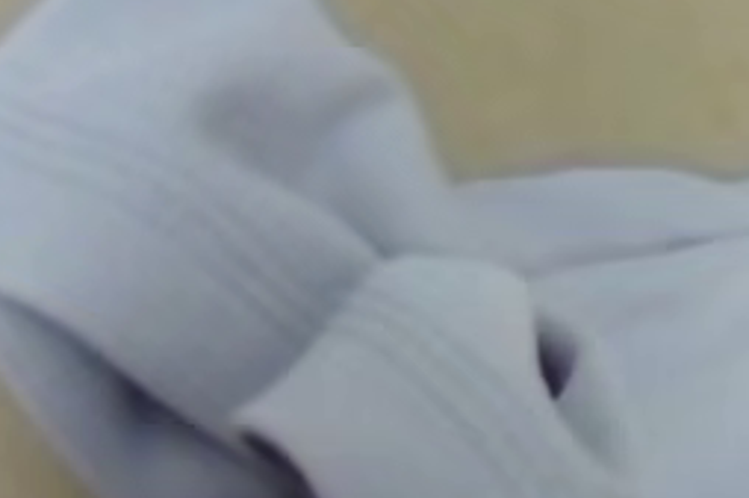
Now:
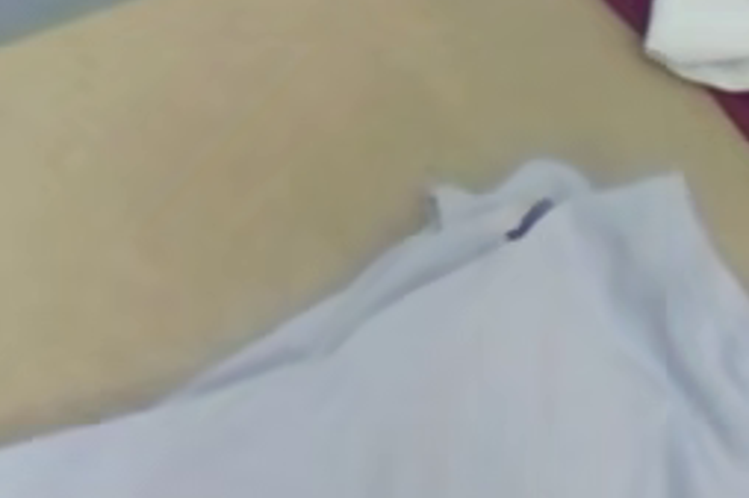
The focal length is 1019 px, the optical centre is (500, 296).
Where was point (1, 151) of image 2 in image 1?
out of view
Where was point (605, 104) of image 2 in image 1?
out of view
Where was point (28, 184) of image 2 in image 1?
out of view
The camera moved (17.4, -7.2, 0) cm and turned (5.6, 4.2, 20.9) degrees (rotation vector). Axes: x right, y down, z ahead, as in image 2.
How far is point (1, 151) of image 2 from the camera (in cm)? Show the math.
In image 1: out of view, so can't triangulate
Depth ≈ 38.3 cm
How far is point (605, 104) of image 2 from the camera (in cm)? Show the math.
In image 1: out of view, so can't triangulate
Depth ≈ 53.7 cm
